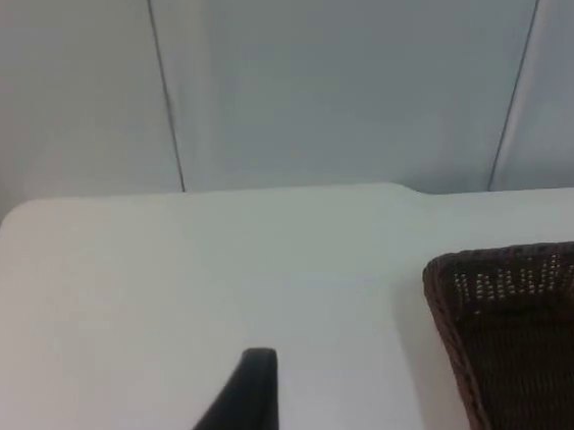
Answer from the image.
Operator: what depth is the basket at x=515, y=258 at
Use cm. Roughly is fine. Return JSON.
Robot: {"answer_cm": 62}
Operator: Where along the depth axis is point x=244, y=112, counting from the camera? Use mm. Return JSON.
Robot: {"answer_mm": 712}
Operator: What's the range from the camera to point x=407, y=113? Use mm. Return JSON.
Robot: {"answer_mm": 731}
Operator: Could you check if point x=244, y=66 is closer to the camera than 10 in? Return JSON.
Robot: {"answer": false}
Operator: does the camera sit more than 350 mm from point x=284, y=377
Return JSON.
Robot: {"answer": true}
